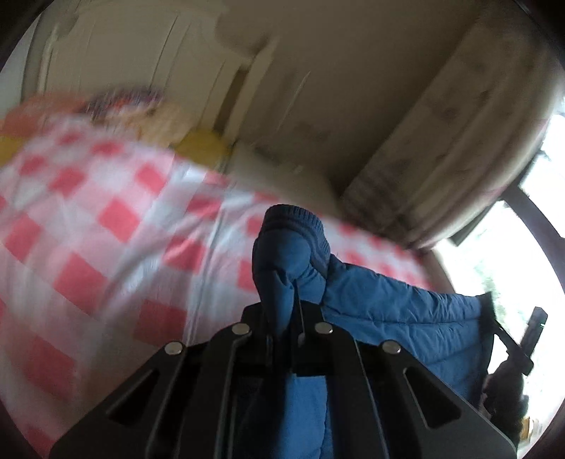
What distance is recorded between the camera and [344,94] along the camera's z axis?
0.899 meters

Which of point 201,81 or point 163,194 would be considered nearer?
point 163,194

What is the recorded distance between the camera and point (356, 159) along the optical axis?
45.89 inches

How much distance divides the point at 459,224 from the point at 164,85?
4.375 ft

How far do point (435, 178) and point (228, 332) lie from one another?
0.889 m

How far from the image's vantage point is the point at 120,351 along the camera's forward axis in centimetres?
15.7

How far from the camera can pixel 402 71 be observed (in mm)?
777

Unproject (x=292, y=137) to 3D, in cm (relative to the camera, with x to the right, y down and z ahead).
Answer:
(5.6, -48.3, 105.2)

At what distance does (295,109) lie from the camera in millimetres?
949

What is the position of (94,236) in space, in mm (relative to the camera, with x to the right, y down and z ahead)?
(-228, 6, 192)

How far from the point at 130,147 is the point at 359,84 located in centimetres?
104.1

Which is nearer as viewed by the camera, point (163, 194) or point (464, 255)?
point (163, 194)

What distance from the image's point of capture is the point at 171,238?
295 mm

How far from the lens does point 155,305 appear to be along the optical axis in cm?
21.8

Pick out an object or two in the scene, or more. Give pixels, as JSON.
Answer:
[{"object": "blue quilted jacket", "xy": [399, 311]}]

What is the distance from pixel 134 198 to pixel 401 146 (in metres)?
0.986

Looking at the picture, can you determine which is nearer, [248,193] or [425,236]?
[248,193]

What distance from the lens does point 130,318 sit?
188 millimetres
